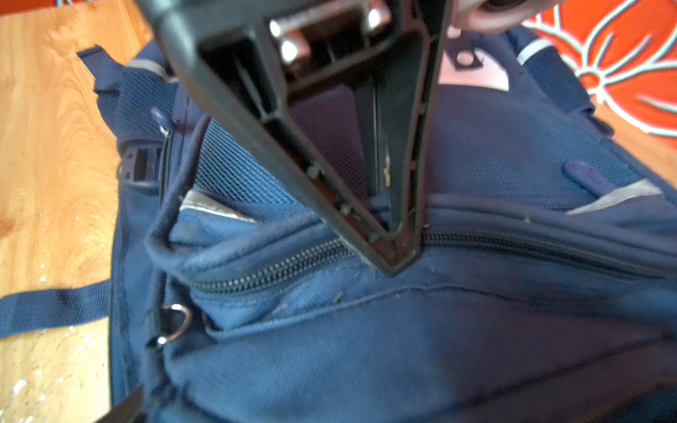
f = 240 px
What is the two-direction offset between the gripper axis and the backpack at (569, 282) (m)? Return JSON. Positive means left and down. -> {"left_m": -0.107, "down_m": -0.011}
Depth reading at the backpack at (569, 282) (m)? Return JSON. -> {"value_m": 0.104}
